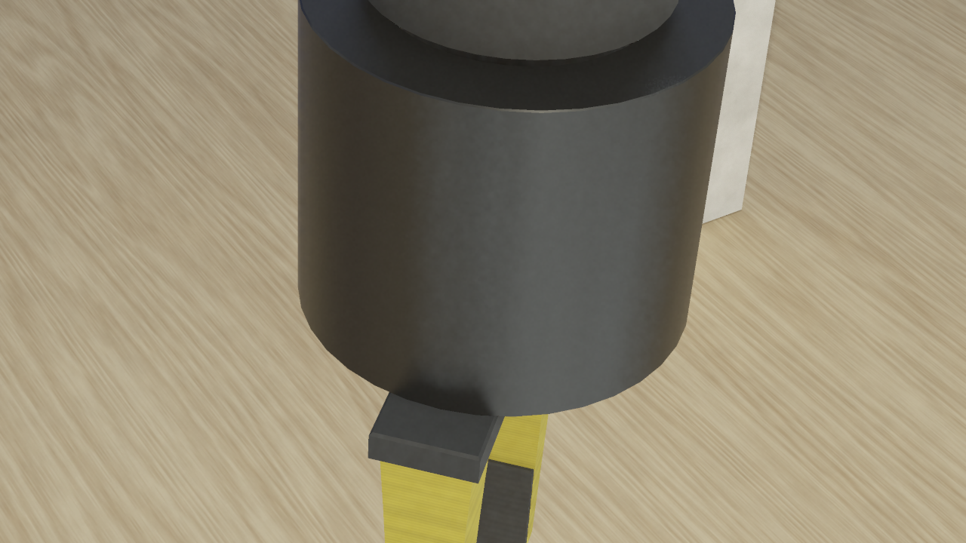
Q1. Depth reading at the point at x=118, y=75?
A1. 7.8 ft

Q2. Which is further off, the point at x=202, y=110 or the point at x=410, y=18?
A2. the point at x=202, y=110

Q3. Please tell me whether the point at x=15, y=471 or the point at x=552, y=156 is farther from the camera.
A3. the point at x=15, y=471

